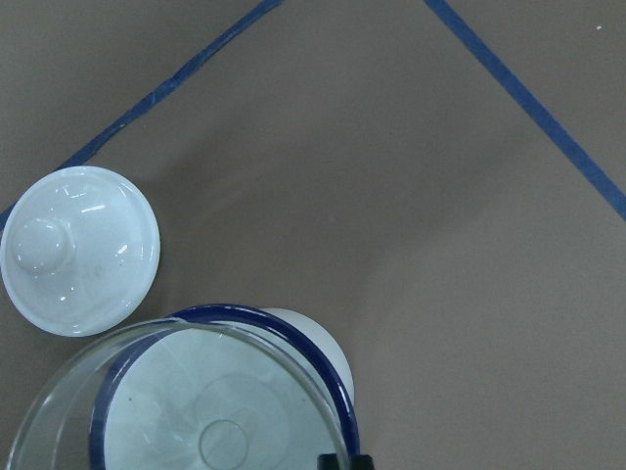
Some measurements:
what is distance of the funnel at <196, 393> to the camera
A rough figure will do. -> 0.20 m.
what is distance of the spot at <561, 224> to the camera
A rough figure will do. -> 0.26 m.
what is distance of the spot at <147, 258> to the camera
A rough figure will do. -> 0.28 m.
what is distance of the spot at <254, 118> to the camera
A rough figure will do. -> 0.30 m.
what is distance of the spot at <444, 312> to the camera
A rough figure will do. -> 0.27 m.
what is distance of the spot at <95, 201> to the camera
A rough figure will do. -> 0.28 m.
